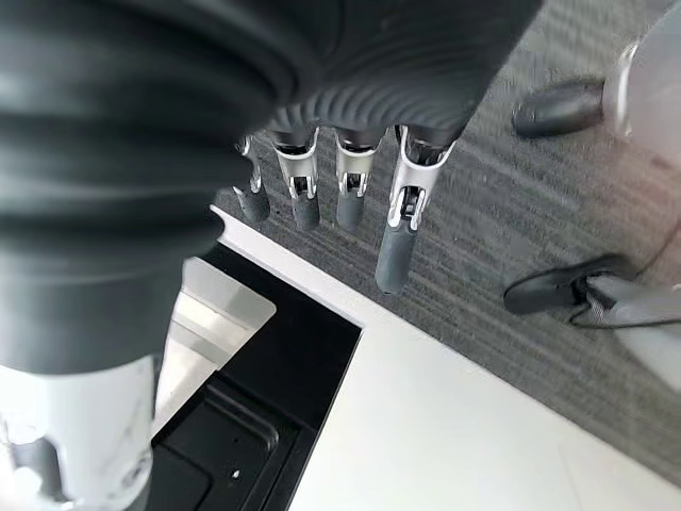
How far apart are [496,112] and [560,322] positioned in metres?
0.39

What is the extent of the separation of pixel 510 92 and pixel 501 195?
0.505 ft

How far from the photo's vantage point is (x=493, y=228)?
58.6cm

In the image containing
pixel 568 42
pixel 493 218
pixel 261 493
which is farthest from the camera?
pixel 493 218

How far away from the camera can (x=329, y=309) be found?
1.736 feet

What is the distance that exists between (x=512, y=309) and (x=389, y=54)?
64.2 centimetres

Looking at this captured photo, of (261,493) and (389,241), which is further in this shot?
(261,493)

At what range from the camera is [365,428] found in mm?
386

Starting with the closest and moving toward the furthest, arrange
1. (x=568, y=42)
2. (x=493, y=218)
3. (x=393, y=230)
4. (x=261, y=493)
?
(x=393, y=230)
(x=261, y=493)
(x=568, y=42)
(x=493, y=218)

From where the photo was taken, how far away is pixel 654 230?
50.9 centimetres

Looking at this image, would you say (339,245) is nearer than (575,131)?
No

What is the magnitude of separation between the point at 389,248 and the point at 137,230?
105 millimetres

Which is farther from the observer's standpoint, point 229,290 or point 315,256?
point 315,256

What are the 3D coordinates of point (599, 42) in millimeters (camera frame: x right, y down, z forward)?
(367, -313, 439)

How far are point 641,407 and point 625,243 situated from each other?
0.34 metres

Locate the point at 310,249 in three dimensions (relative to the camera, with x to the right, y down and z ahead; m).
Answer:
(-0.030, -0.054, 0.701)

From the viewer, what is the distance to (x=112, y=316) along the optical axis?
55mm

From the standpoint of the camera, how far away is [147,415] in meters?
0.07

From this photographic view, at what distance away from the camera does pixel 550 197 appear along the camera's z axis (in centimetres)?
54.0

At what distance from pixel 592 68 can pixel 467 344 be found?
490 mm

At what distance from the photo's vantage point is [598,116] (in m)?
0.46

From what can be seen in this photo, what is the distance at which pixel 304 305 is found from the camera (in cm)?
50.7

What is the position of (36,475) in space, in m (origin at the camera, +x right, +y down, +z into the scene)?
(-0.054, 0.037, 0.062)
